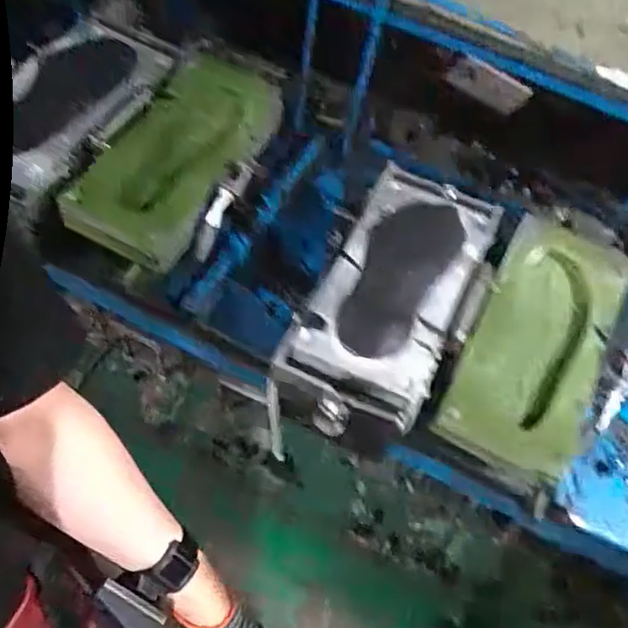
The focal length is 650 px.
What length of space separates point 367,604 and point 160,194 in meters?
1.079

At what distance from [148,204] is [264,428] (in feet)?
2.816

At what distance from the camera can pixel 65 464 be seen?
1.773 feet

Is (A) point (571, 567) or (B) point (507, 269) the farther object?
(A) point (571, 567)

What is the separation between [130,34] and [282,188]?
400mm

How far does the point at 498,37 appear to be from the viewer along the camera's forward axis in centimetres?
156.7

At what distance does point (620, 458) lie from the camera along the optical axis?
100.8 cm

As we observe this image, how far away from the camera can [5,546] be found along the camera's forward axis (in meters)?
0.533

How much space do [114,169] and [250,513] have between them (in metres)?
0.992

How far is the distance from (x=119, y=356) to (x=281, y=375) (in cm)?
104.4

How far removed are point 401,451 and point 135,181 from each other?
24.79 inches

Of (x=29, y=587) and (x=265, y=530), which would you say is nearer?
(x=29, y=587)

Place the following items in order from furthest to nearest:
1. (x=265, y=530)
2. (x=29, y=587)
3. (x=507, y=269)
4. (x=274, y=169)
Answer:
(x=265, y=530) > (x=274, y=169) > (x=507, y=269) > (x=29, y=587)

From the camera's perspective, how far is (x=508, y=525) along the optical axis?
157.9cm

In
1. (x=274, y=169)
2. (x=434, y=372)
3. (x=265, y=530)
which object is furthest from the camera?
(x=265, y=530)

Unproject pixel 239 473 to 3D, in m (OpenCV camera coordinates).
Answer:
(-0.195, 0.417, 1.711)

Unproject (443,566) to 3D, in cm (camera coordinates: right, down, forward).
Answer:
(31.6, 61.8, 159.8)

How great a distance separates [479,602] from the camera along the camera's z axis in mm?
1520

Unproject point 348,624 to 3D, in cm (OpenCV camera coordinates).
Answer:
(7.9, 72.0, 151.8)

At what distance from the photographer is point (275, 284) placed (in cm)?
115.5

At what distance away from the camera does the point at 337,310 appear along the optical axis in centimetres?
97.5

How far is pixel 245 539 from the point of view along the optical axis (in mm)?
1633

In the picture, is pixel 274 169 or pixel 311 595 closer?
pixel 274 169
